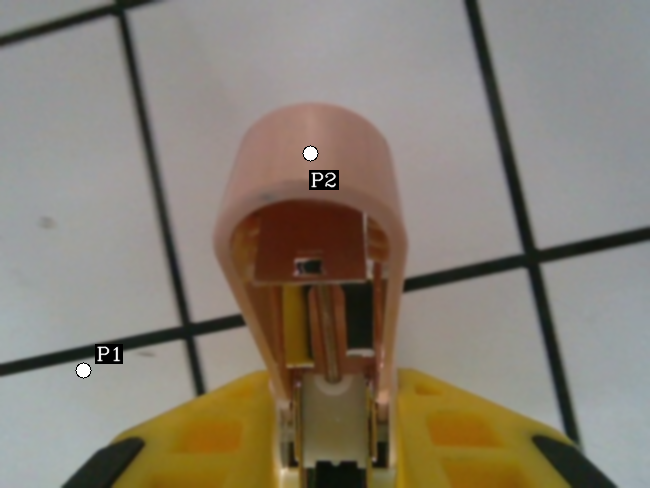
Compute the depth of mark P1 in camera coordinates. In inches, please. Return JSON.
{"answer_in": 4.8}
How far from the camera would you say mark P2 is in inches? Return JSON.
{"answer_in": 2.0}
